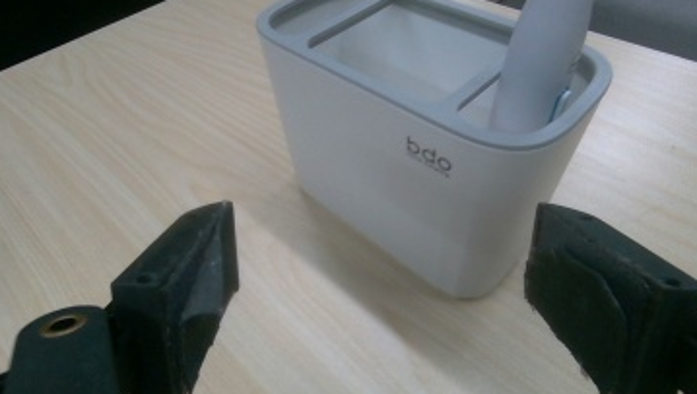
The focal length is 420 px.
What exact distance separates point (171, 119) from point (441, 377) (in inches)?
10.63

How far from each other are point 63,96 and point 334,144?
0.297m

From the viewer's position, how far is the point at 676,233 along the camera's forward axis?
0.786 feet

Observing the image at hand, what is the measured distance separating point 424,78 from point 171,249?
19.1cm

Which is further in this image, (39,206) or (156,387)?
(39,206)

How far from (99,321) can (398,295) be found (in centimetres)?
17.7

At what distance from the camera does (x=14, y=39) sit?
24.97 inches

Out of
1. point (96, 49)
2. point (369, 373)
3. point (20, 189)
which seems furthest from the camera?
point (96, 49)

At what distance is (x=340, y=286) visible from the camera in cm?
22.9

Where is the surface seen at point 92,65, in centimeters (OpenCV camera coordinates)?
(-24.1, -12.4, 39.2)

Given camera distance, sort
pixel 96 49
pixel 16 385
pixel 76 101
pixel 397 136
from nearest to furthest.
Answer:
1. pixel 16 385
2. pixel 397 136
3. pixel 76 101
4. pixel 96 49

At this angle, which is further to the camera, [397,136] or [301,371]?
[301,371]

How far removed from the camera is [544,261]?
9.0 centimetres

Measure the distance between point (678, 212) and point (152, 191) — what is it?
12.92 inches

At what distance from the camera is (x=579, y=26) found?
13.0 cm

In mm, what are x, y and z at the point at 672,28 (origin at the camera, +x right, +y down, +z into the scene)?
(1164, -607, 1520)

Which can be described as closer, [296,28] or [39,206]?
[296,28]

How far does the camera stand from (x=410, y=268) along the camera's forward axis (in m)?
0.228

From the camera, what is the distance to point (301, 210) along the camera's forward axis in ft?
0.868

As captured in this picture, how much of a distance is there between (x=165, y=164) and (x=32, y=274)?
10.4 centimetres

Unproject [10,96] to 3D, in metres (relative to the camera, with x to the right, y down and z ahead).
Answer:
(-0.298, -0.089, 0.366)

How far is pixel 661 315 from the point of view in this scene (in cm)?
6.4

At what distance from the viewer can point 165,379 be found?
0.219 feet
